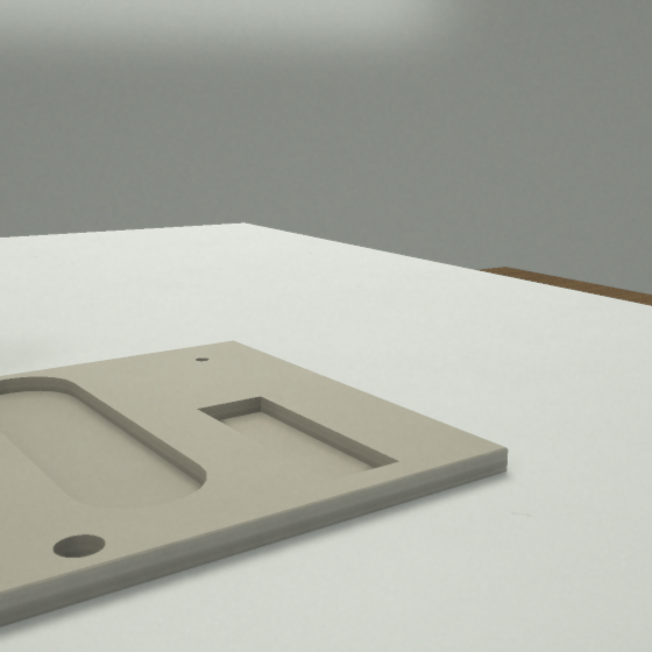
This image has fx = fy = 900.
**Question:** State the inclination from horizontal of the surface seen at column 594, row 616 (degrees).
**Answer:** 0°

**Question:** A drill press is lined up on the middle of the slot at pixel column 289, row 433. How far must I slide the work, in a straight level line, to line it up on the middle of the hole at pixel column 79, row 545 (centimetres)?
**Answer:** 9.8 cm

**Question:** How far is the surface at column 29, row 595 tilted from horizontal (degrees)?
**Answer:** 90°

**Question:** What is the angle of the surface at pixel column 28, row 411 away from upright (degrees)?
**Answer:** 90°

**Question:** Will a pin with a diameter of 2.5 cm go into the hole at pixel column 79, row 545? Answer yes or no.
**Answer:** no

